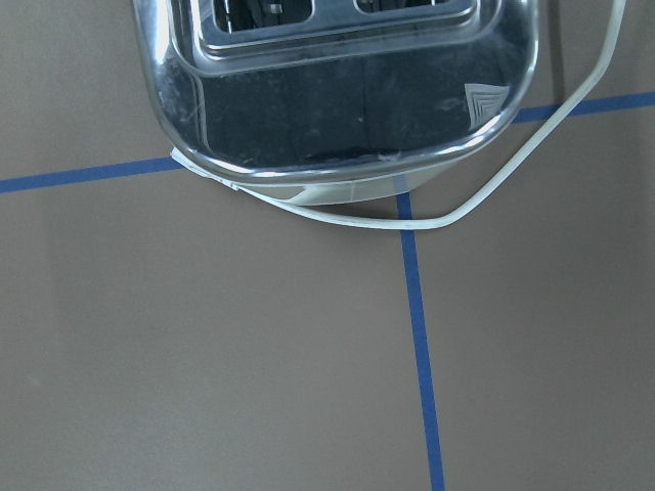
Looking at this photo, what's the depth of the spot at (120,339) in cm? The camera is 37 cm from the spot at (120,339).
Camera-to-spot at (120,383) range in cm? The camera is 37 cm from the spot at (120,383).
Measure the spot at (420,72) to the spot at (120,339), straight line. Report lengths in cm. approx 31 cm
What's the distance from my viewpoint to the spot at (519,102) in cm? It's roughly 18 cm from the lens.
camera to the spot at (183,135) distance pls
Report lengths in cm. Approximately 18 cm.
Can you tell how far the spot at (269,91) is from the camera in cm? The camera is 18 cm from the spot at (269,91).
